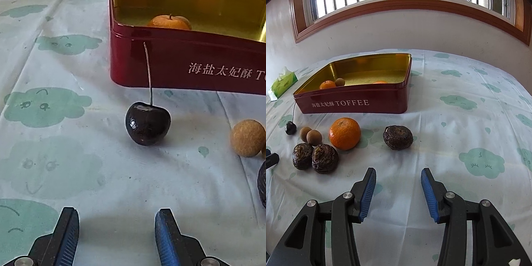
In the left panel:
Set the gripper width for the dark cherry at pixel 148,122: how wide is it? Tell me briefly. The dark cherry at pixel 148,122 is roughly 2.7 centimetres across.
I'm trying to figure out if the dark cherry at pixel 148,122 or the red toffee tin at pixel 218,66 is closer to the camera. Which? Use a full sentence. Between the dark cherry at pixel 148,122 and the red toffee tin at pixel 218,66, the one closer to the camera is the dark cherry.
